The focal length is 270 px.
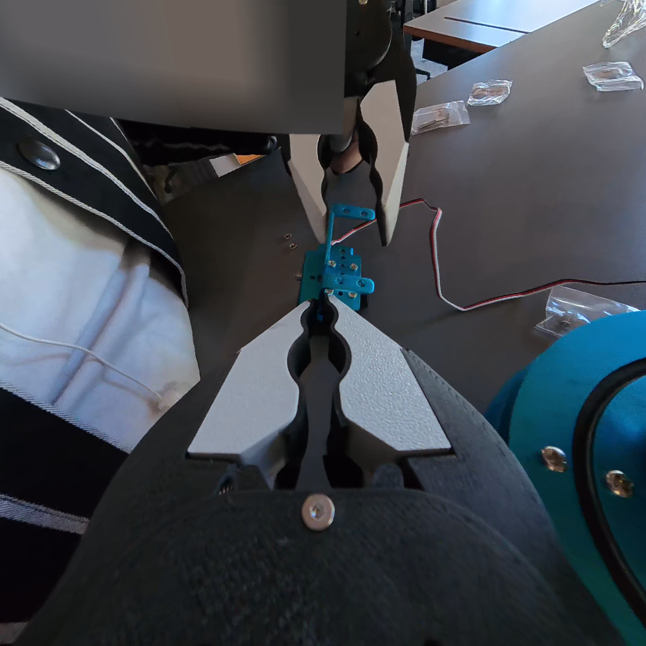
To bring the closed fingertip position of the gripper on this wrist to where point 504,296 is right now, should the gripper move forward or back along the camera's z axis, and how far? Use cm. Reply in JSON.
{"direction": "forward", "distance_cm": 3.0}

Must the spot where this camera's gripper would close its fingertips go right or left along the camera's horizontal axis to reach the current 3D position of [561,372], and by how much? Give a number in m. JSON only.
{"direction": "right", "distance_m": 0.079}

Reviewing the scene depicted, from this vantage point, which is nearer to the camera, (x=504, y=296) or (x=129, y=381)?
(x=129, y=381)

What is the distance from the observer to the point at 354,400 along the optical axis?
77mm

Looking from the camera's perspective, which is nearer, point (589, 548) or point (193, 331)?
point (589, 548)

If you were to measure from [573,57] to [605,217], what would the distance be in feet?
0.92

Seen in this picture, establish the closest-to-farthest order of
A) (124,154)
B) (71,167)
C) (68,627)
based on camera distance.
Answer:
(68,627) → (71,167) → (124,154)

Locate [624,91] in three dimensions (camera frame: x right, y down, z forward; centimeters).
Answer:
(30.3, -23.3, 27.3)

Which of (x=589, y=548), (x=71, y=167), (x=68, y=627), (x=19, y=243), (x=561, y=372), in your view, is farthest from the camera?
(x=71, y=167)

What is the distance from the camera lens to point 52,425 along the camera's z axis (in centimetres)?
10.9

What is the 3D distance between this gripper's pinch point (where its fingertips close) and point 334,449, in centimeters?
8.7

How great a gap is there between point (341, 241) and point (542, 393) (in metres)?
0.19

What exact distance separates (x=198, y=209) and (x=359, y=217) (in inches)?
8.76

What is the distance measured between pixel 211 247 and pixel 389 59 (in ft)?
0.67

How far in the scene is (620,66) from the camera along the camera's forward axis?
29.2 cm

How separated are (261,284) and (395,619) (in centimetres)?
21.8

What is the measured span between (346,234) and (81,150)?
0.19 m

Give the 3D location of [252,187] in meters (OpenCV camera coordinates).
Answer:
(-0.081, -0.155, 0.310)

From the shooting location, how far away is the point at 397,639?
0.122ft

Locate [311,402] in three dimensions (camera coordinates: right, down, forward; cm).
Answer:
(-0.7, 5.1, 17.4)

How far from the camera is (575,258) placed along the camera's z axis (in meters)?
0.19

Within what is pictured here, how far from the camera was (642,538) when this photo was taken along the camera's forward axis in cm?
6.5

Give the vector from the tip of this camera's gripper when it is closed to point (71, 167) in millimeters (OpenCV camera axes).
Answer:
(-148, -80, 8)

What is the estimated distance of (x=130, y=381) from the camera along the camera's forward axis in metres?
0.16

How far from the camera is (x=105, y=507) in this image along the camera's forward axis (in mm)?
55

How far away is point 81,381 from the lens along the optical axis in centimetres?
13.5

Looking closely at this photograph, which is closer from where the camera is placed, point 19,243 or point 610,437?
point 610,437
